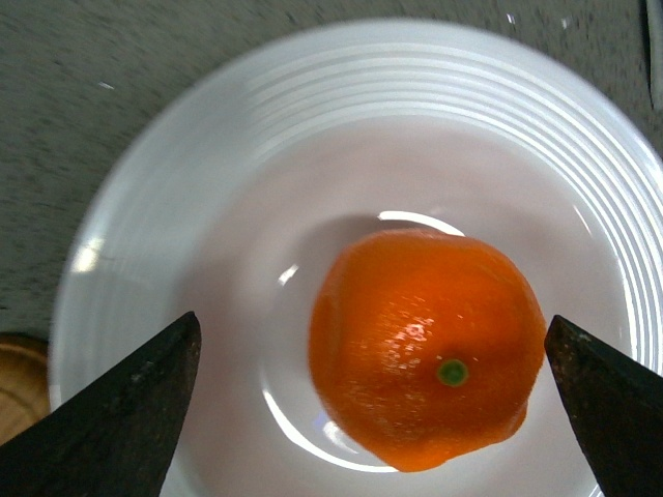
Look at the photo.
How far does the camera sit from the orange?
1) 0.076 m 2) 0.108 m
2) 0.108 m
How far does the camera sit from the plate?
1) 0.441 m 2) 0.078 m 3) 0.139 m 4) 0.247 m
3) 0.139 m
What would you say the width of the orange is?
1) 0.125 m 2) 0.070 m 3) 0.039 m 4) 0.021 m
2) 0.070 m
